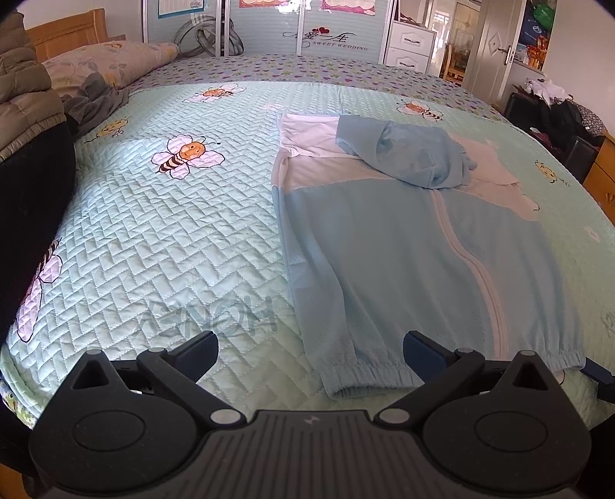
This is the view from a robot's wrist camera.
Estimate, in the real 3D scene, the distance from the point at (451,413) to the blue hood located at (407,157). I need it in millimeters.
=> 438 mm
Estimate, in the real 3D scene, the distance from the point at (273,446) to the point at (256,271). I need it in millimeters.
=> 229 mm
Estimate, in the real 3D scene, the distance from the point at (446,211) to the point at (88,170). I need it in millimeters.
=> 610 mm
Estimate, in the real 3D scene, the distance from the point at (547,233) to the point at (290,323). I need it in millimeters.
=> 454 mm
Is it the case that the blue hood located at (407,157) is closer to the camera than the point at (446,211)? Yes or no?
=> No
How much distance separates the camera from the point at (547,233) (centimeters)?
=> 36.7 cm
